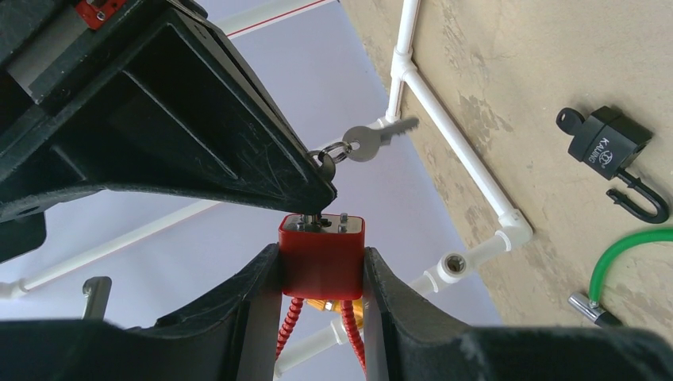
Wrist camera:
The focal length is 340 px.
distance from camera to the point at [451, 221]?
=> 80.9 cm
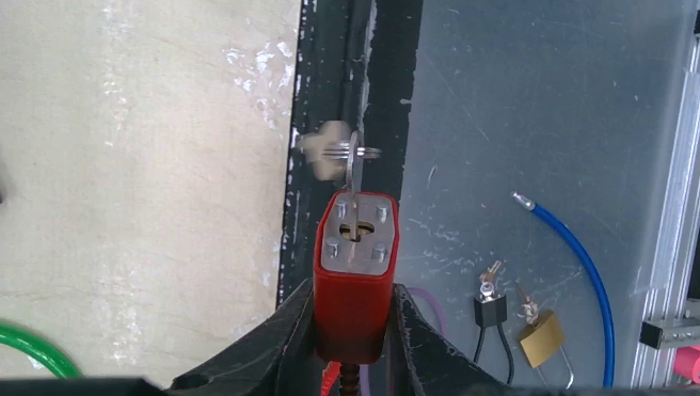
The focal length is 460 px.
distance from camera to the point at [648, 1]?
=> 53.5 cm
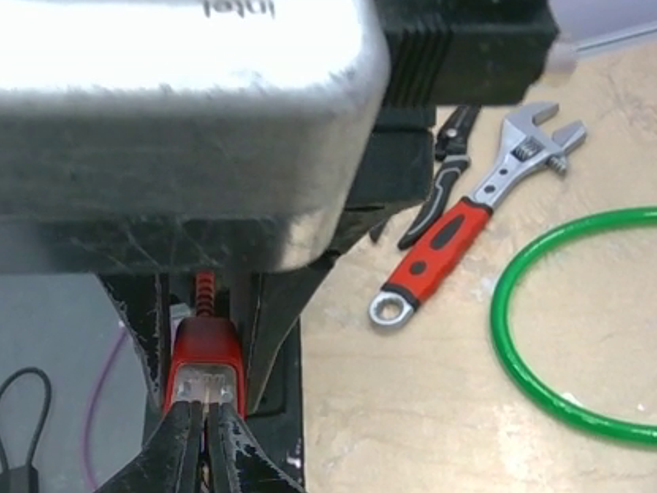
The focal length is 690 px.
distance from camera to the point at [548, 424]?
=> 47.1 cm
